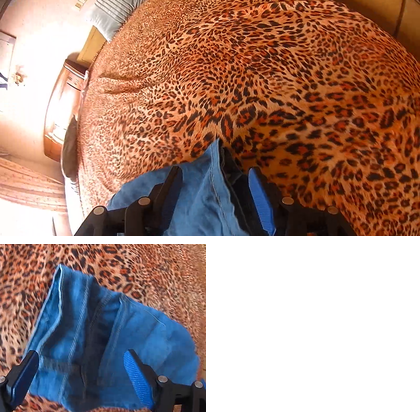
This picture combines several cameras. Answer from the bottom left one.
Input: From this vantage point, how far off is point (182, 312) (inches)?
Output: 15.1
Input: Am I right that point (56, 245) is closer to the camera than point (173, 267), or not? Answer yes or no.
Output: yes
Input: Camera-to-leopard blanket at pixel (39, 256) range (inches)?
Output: 6.5
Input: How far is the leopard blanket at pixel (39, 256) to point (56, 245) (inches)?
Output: 1.4
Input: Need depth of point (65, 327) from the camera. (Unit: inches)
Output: 6.6
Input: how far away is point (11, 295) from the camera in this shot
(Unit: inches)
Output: 5.8
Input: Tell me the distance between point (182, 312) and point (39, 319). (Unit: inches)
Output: 16.0
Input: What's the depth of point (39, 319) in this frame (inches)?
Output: 6.5
